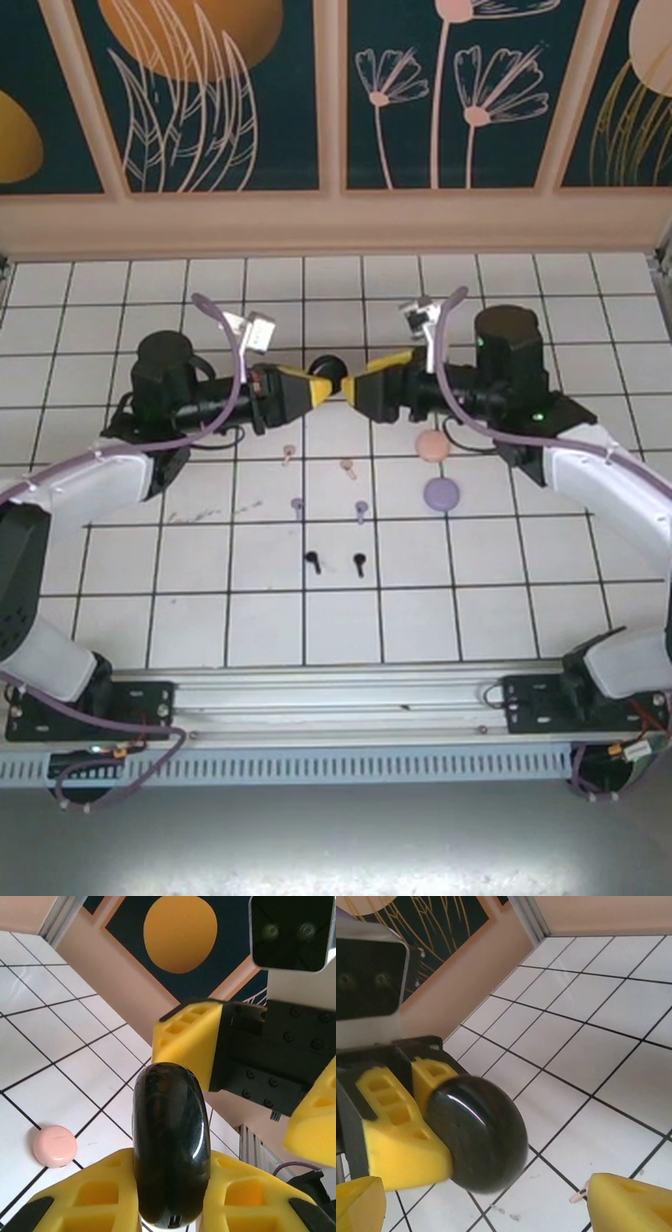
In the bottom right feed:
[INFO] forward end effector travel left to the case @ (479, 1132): 18 mm
